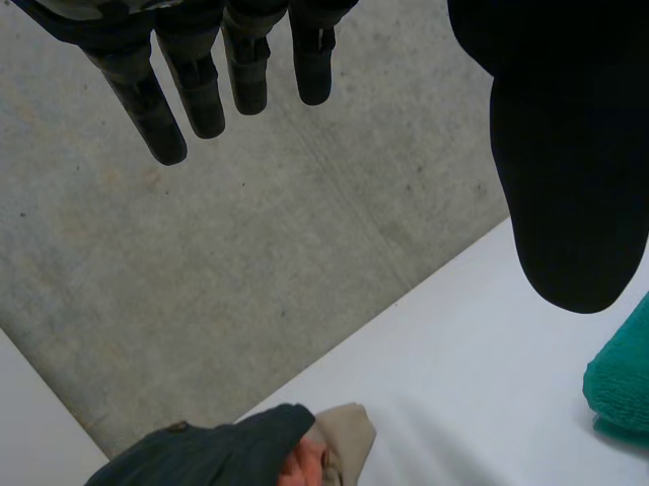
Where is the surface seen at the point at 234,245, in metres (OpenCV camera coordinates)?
(-0.151, -0.002, 0.665)

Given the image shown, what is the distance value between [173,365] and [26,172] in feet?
1.248

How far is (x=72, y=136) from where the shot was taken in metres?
0.623

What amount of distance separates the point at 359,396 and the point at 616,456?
28.3cm

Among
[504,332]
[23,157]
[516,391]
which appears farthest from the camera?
[23,157]

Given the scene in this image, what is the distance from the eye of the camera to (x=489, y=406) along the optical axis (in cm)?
32.3

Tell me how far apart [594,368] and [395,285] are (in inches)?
18.61

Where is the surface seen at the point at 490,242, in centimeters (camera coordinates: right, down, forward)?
(28.0, -0.7, 67.4)

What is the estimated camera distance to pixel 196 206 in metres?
0.654

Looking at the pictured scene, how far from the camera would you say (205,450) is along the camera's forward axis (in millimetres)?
297

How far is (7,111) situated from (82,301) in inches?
12.33

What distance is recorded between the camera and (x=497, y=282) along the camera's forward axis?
0.512 meters

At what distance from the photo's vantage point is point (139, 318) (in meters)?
0.645

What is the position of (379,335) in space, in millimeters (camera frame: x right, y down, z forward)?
(82, 136, 606)

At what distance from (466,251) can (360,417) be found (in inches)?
16.63

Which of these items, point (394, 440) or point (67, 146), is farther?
point (67, 146)

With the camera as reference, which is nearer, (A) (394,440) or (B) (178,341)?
(A) (394,440)

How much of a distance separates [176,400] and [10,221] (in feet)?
1.262

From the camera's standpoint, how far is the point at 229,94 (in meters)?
0.656

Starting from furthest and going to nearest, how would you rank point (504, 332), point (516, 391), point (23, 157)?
point (23, 157) > point (504, 332) > point (516, 391)

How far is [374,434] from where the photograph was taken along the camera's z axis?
0.375 m

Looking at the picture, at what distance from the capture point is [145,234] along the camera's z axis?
64.3 cm
